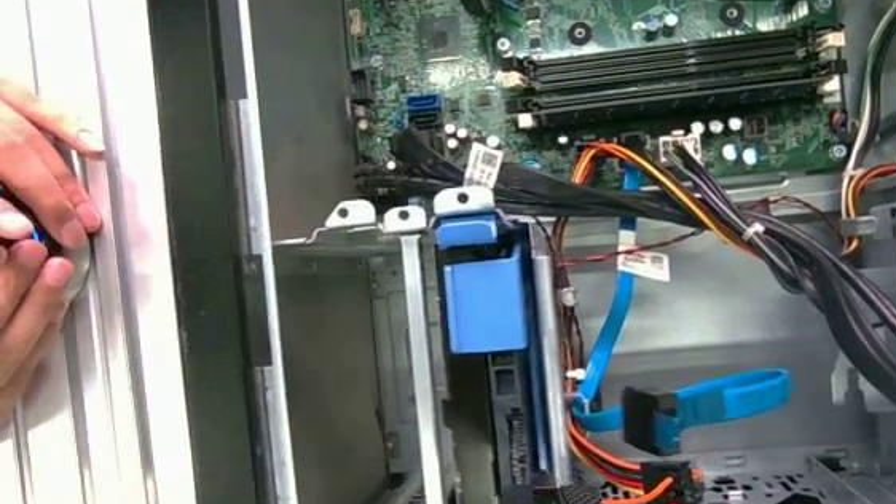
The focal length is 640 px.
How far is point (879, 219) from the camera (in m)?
0.280
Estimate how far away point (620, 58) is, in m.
0.312
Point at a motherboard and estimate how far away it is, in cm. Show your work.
Position in the image: (533, 21)
Opposite edges: (348, 29), (837, 29)
Size in the image = 837 - 348 = 489 px
Physical size: about 24.2 cm
Depth = focal length * physical size / size in the image = 640 * 24.2 / 489 = 31.7 cm
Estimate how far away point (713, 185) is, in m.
0.264
